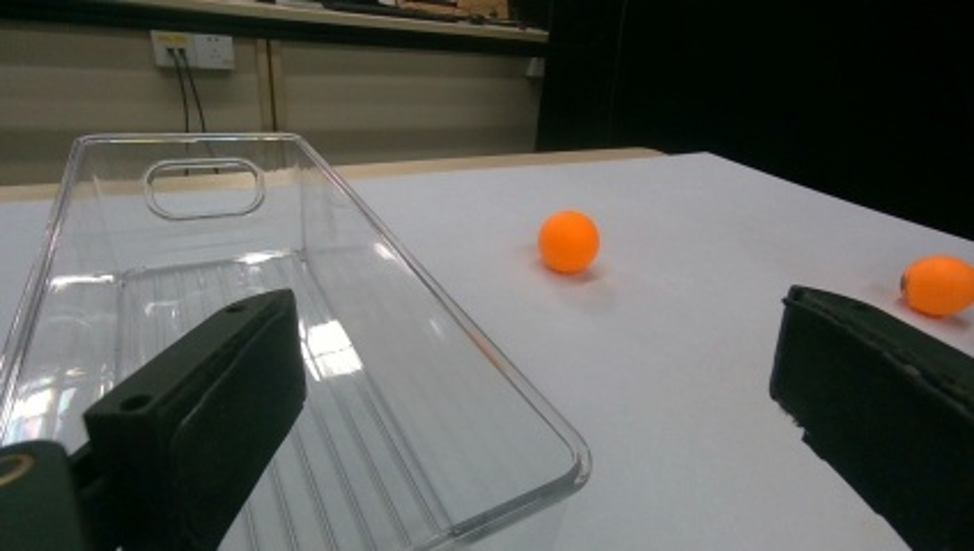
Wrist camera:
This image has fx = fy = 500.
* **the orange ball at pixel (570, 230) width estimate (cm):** 3.8
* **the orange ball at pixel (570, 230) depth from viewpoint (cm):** 31.4
